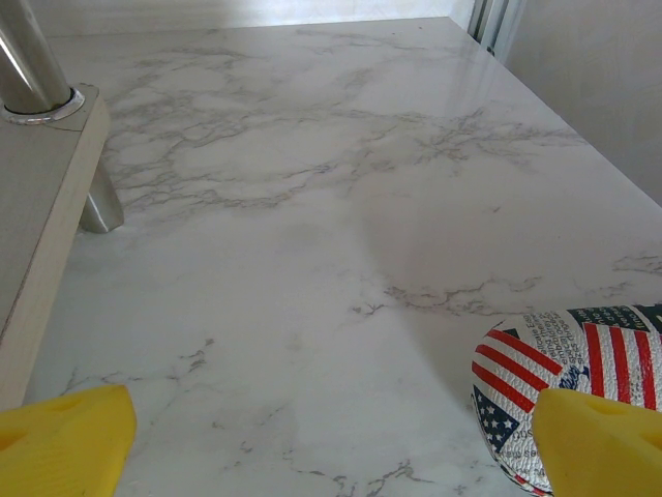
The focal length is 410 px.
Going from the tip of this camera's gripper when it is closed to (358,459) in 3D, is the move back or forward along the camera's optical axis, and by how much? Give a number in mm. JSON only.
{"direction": "forward", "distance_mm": 52}

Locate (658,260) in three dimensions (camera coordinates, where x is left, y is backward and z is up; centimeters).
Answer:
(-17.4, -21.4, -0.5)

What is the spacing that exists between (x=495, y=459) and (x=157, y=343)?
13.8cm

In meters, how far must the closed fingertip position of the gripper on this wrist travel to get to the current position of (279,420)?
0.069

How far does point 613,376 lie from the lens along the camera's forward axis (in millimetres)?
130

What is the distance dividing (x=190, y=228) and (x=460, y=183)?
161mm

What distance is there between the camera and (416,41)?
15.35 inches

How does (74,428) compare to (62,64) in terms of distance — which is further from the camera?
(62,64)

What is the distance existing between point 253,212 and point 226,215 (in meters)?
0.015

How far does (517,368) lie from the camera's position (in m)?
0.136

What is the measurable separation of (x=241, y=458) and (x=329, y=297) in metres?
0.077

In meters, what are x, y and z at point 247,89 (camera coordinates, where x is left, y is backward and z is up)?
(0.065, -0.318, 0.127)

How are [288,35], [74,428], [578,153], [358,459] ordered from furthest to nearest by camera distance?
[288,35] → [578,153] → [358,459] → [74,428]

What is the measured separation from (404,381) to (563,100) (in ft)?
1.096

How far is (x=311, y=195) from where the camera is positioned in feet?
0.782

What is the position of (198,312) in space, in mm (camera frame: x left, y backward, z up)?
(60, -183, -27)

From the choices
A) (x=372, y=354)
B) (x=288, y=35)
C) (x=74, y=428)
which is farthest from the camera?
(x=288, y=35)

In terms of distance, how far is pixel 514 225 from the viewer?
8.97 inches

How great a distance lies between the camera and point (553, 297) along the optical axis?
0.196 metres

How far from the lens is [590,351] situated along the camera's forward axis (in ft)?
0.443

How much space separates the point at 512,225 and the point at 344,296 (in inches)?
4.26

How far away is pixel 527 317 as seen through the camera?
0.149m

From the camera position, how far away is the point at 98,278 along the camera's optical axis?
19.3 cm

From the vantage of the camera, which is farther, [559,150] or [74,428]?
[559,150]

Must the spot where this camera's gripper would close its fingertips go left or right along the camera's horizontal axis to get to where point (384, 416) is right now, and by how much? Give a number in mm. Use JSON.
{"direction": "right", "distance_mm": 20}

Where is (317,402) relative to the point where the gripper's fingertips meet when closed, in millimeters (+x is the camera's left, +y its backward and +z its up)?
(6, -65, -22)

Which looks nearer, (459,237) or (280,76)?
(459,237)
